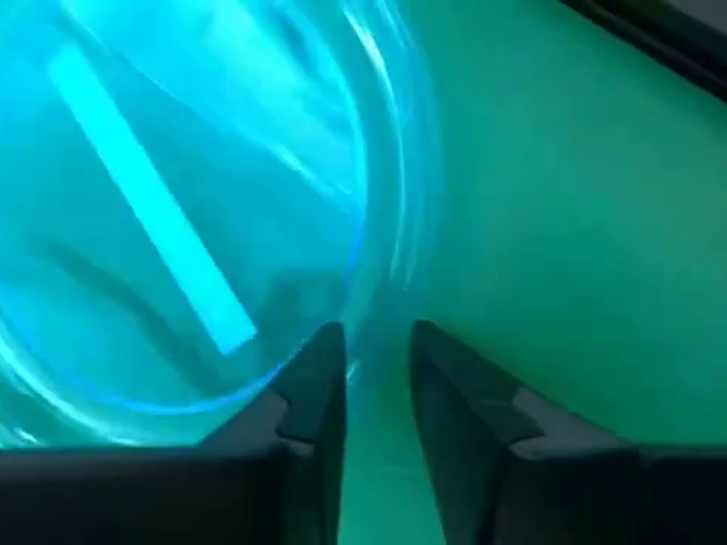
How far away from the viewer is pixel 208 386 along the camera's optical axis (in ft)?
0.37

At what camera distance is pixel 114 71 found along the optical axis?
125 millimetres

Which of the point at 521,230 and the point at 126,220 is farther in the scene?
the point at 126,220

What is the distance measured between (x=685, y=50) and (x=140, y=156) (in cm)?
11.9

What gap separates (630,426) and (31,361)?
0.15m

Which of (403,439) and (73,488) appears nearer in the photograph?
(73,488)

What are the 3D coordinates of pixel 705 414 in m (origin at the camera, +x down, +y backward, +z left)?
(0.024, -0.087, -0.057)

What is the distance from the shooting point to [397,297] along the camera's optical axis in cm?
10.1

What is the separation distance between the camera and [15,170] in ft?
0.44

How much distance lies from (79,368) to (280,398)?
87 millimetres

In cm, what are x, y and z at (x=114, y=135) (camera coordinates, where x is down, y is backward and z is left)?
(-3.6, -12.5, 6.6)

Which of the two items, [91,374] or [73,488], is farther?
[91,374]

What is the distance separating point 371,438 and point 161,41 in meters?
0.11

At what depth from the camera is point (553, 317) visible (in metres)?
0.10

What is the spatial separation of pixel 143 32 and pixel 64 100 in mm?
30

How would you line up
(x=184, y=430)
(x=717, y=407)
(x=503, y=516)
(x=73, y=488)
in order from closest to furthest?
(x=73, y=488) < (x=503, y=516) < (x=717, y=407) < (x=184, y=430)

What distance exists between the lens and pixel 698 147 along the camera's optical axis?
89 millimetres

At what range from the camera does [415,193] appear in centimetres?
10.0

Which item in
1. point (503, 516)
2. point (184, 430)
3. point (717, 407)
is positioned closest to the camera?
point (503, 516)

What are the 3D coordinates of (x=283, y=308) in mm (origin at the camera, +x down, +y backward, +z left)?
(8, -108, 18)

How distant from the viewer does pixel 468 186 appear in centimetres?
10.0

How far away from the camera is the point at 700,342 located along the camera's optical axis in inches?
3.44
